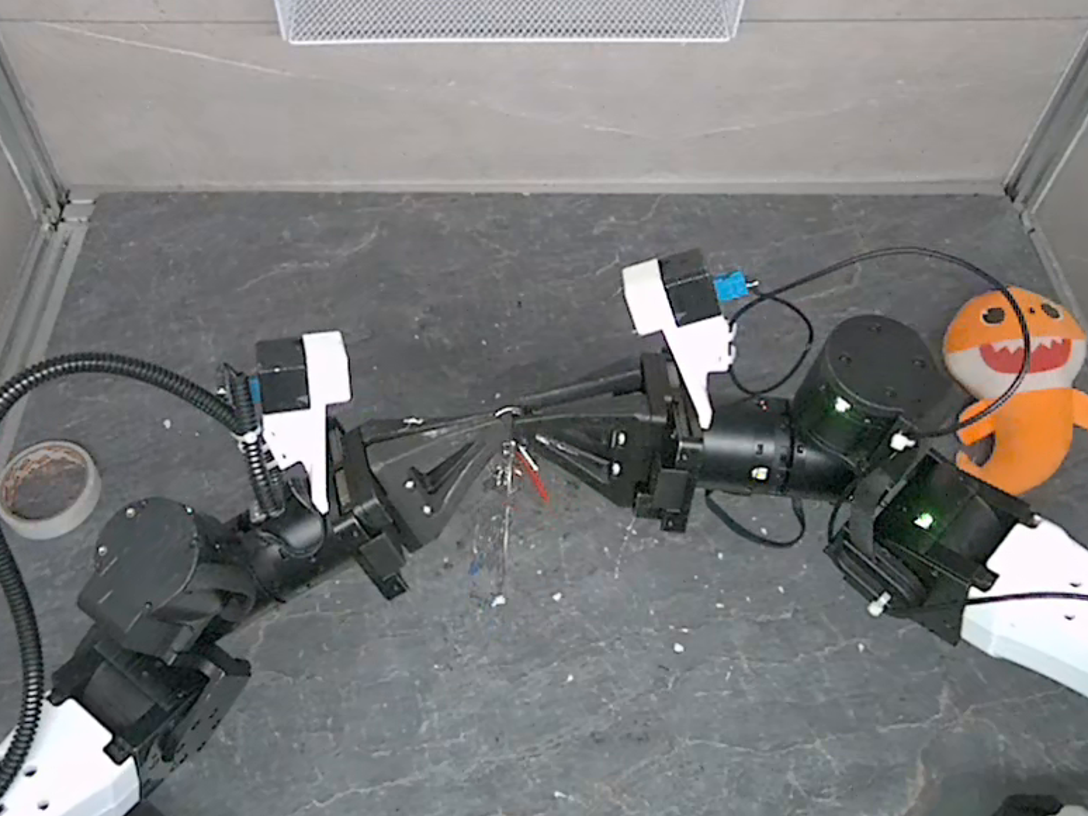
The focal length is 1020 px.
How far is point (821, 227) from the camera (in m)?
1.199
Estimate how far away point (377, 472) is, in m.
0.552
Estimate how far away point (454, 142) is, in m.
1.209
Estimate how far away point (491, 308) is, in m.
1.123
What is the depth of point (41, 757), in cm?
51.3
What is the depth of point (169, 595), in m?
0.492
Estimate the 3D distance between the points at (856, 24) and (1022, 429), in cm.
44.3
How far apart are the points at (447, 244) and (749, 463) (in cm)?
65.8
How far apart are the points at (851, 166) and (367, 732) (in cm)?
84.1
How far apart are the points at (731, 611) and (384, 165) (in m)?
0.645
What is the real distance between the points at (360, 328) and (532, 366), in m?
0.190
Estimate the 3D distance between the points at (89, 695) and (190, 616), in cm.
7.6
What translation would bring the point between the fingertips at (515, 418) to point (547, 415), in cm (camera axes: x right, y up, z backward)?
1.8, 0.4, 1.8
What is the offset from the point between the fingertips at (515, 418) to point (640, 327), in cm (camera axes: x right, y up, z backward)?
6.6, 5.5, 4.8
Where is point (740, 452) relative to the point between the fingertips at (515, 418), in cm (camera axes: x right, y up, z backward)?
12.4, -1.5, 2.8
